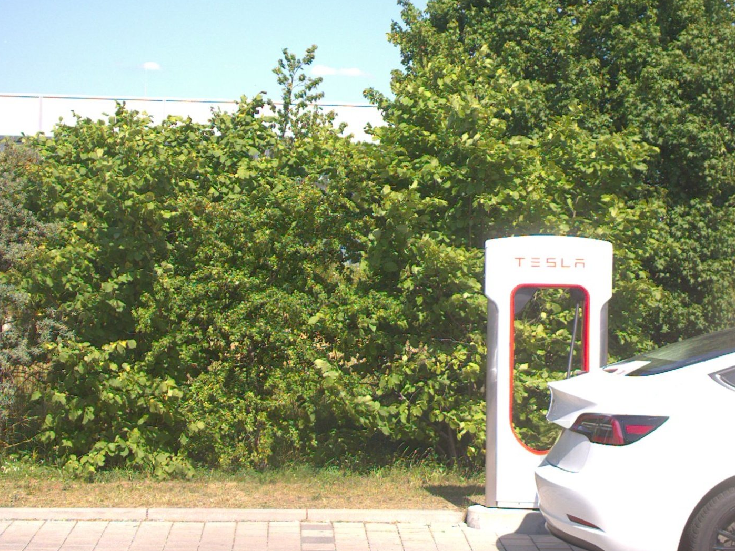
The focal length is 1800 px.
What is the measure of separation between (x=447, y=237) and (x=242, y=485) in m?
2.35

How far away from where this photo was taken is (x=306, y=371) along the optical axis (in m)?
13.5

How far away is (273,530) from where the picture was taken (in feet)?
36.2

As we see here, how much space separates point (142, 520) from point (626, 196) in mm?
4779

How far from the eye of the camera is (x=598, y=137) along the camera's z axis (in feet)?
48.3

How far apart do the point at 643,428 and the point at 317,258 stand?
5194mm

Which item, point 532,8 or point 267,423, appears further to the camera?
point 532,8

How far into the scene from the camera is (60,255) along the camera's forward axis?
42.5 ft

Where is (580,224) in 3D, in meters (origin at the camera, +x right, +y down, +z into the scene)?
(1.51, -0.36, 12.80)

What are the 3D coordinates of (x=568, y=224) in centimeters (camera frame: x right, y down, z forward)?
(143, -36, 1281)

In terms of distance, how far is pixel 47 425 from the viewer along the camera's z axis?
14.9 metres

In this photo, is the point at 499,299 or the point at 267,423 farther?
the point at 267,423

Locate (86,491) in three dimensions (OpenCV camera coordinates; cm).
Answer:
(-197, 150, 1264)

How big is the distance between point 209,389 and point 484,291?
225cm

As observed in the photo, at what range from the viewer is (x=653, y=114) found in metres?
15.7

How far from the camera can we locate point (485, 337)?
13.6 meters

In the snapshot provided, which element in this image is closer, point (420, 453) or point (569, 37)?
point (420, 453)

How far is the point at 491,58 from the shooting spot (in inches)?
568

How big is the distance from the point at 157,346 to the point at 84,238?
1.00 meters

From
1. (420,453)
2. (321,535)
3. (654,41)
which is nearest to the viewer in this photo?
(321,535)

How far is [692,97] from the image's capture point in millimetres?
15887

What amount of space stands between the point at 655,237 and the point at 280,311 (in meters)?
2.83

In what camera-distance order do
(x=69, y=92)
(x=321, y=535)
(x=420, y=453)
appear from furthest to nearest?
(x=69, y=92) → (x=420, y=453) → (x=321, y=535)
